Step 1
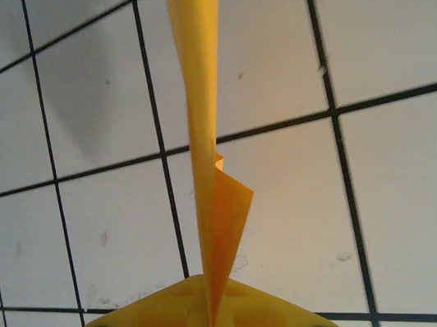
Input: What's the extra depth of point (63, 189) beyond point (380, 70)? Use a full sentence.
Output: Taking point (380, 70) as the reference, point (63, 189) is farther away by 8.6 cm.
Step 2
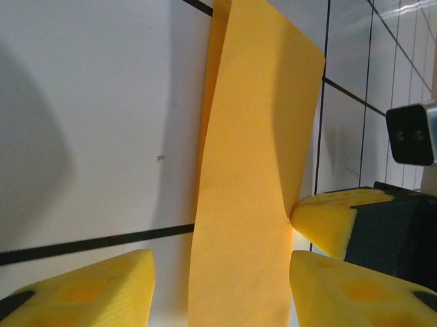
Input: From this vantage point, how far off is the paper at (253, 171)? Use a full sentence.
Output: The distance from the camera to the paper at (253, 171) is 14.7 cm.
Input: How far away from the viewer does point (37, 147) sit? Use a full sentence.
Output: Point (37, 147) is at a depth of 8.0 cm.
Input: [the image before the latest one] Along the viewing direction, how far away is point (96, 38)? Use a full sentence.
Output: The depth of point (96, 38) is 21.8 cm.
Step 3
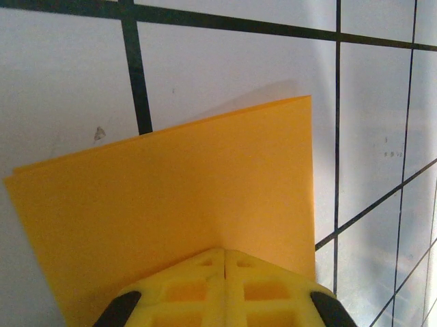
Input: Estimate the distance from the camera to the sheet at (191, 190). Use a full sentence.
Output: From the lens, the sheet at (191, 190) is about 7.9 cm away.
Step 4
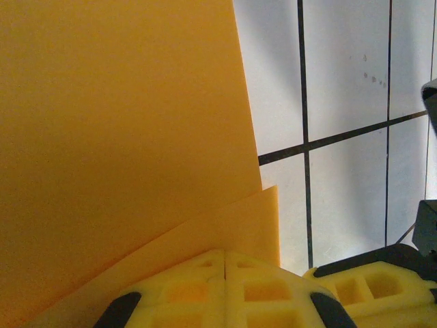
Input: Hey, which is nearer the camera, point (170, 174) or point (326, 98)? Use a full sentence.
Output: Depth-wise, of point (170, 174) and point (326, 98), the nearer is point (170, 174).
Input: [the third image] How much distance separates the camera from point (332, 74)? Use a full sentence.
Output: Point (332, 74) appears at a camera distance of 12.5 cm.
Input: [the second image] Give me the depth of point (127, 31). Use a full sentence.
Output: The range from the camera to point (127, 31) is 9.7 cm.
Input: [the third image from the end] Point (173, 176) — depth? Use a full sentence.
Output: From where the picture was taken, point (173, 176) is about 11.5 cm away.
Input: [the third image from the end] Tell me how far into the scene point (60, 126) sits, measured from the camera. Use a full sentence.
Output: Looking through the camera, point (60, 126) is about 8.4 cm away.
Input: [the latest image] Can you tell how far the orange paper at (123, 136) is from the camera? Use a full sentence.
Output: The orange paper at (123, 136) sits 6.8 cm from the camera.
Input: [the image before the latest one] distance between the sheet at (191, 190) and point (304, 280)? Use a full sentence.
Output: In the real scene, the sheet at (191, 190) and point (304, 280) are separated by 3.9 cm, point to point.
